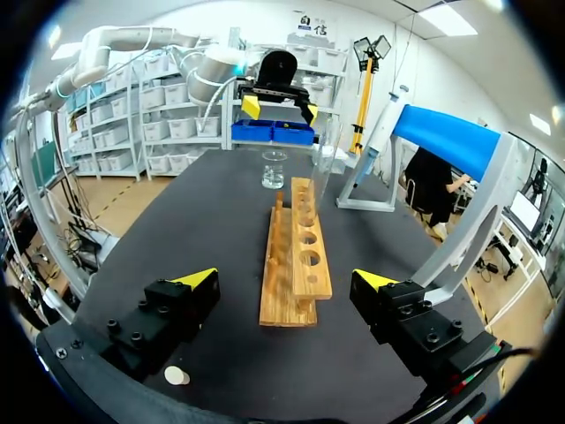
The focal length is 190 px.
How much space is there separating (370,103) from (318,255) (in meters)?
2.551

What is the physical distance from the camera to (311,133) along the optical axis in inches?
68.90

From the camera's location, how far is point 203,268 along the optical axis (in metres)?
0.249

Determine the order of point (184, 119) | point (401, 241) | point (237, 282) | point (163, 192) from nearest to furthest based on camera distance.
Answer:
point (237, 282), point (401, 241), point (163, 192), point (184, 119)

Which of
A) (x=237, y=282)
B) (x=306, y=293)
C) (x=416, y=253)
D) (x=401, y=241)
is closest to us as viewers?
(x=306, y=293)

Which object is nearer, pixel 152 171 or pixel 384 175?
pixel 152 171

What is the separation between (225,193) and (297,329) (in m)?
0.353

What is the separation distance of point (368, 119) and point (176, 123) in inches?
94.40

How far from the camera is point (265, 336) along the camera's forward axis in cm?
17.6

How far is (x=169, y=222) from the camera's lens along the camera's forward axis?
325 millimetres

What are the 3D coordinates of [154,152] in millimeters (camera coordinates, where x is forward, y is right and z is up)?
(2046, -1829, 752)

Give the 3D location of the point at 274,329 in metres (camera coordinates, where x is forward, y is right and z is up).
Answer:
(0.186, -0.015, -0.146)

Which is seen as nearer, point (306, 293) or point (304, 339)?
point (306, 293)

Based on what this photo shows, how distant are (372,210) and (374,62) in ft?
5.799

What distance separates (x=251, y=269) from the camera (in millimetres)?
261

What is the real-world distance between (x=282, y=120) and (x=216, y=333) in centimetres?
241.4

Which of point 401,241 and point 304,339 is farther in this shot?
point 401,241

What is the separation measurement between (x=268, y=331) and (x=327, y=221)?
0.842ft

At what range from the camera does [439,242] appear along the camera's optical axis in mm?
1527

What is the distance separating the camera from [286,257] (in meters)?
0.273

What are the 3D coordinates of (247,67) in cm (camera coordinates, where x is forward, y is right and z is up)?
(32.8, -8.7, 31.2)

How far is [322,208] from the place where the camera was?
423 mm

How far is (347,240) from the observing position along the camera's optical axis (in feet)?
1.102
